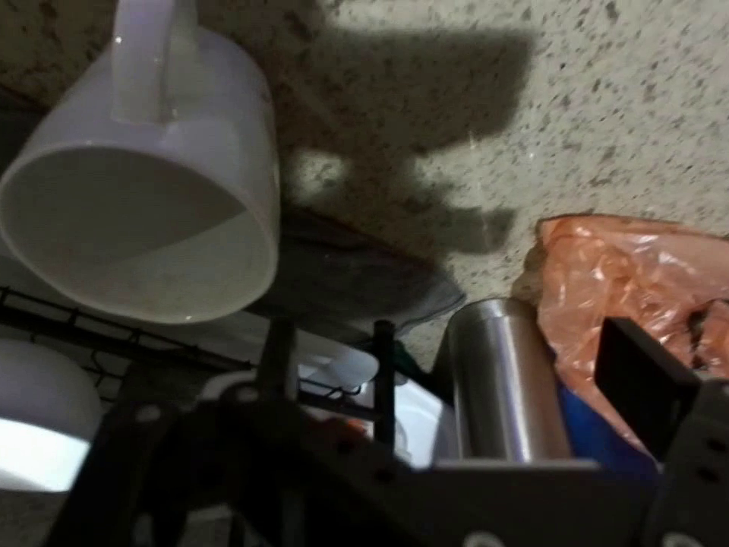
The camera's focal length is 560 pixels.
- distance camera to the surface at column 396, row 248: 373 mm.
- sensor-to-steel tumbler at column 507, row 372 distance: 392 mm.
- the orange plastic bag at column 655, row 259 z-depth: 353 mm.
